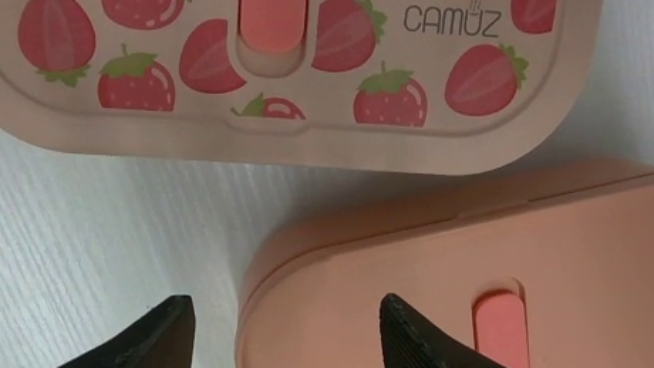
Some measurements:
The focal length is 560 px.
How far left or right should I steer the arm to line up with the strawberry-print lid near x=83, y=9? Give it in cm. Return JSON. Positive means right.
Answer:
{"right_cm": -5.5}
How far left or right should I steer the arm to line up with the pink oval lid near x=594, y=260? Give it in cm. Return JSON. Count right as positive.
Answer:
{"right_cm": 10.7}
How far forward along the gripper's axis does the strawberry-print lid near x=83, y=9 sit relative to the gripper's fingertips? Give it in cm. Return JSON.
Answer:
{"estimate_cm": 6.3}
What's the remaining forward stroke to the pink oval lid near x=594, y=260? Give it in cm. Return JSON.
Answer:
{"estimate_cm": 3.5}
